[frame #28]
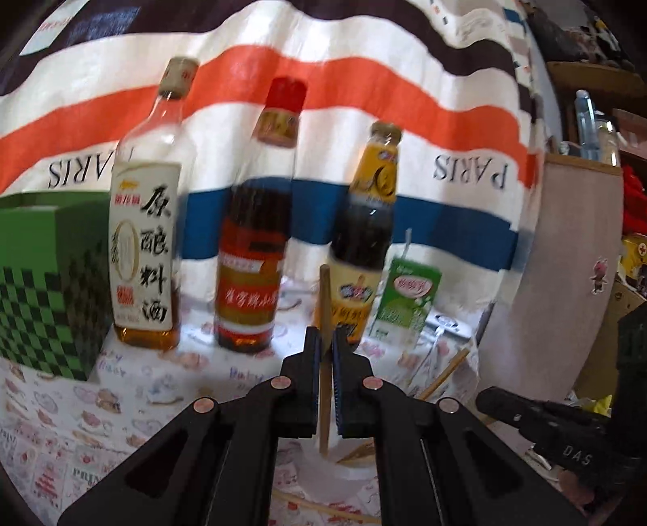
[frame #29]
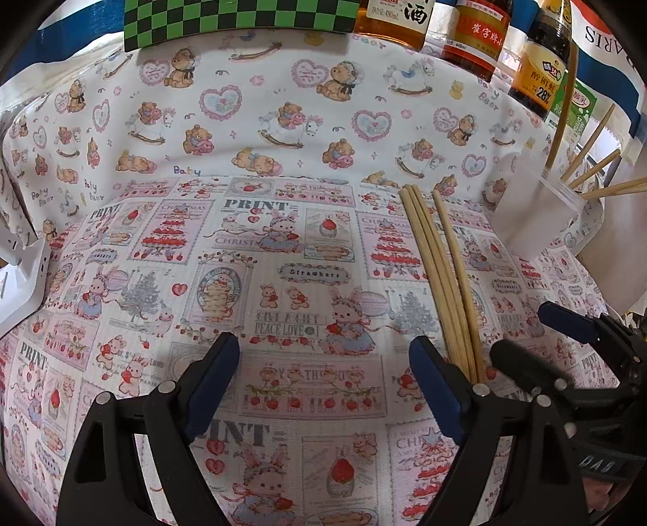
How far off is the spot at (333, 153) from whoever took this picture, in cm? 21.3 cm.
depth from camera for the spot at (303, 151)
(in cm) 21.0 cm.
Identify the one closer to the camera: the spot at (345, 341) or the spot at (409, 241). The spot at (345, 341).
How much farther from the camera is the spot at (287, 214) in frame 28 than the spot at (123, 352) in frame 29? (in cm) 10.7 cm.
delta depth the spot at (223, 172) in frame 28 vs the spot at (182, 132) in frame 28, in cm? 4.1 cm.
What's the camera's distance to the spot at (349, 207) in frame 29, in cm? 21.0 cm.
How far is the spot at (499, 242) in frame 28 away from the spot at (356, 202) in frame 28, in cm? 18.1 cm.
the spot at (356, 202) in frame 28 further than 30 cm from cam No.
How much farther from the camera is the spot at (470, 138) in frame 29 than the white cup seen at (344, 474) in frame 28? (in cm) 4.1 cm.
